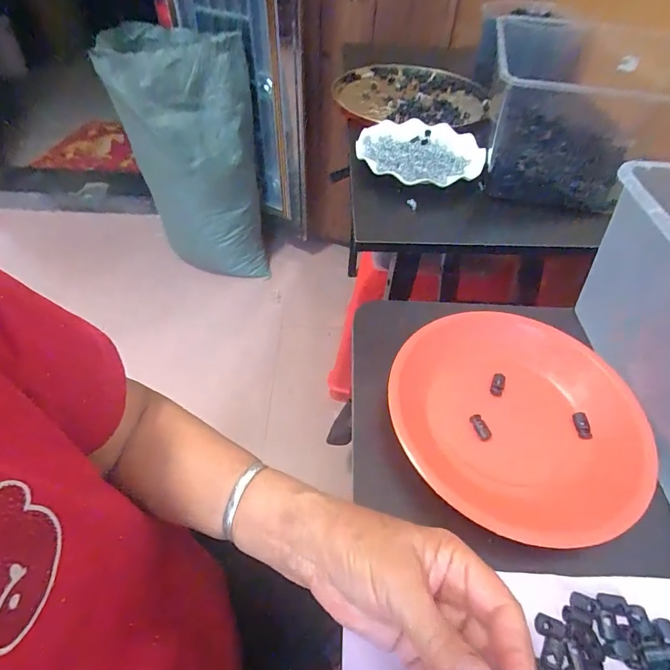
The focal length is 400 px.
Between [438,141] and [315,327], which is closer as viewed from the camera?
[438,141]

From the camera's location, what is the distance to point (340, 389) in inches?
45.67

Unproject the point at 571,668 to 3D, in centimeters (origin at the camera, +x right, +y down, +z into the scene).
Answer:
(13.5, 19.0, 22.6)

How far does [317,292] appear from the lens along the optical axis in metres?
1.58

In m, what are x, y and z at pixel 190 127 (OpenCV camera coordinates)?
(-0.446, -0.641, 1.223)

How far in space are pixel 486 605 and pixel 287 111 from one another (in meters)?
1.67

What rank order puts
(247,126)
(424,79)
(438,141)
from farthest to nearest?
(247,126), (424,79), (438,141)

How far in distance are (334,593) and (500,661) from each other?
0.09m

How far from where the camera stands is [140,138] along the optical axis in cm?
119.9

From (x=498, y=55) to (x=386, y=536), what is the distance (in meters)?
0.88

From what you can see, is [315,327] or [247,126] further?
[315,327]

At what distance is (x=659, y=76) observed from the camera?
618mm

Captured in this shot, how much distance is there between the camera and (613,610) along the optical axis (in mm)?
241

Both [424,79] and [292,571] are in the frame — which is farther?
[424,79]

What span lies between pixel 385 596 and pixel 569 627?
0.424 feet

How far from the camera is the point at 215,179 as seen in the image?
1.35 m

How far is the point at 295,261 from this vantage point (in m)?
1.61

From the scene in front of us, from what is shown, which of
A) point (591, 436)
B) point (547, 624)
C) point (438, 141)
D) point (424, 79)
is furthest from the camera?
point (424, 79)

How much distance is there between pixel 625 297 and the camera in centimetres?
56.1

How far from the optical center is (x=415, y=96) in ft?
2.49

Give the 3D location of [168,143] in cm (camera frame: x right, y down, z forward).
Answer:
(-52.0, -60.0, 123.8)

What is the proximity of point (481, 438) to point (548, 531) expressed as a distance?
0.08 metres

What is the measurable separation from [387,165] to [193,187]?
3.290 feet
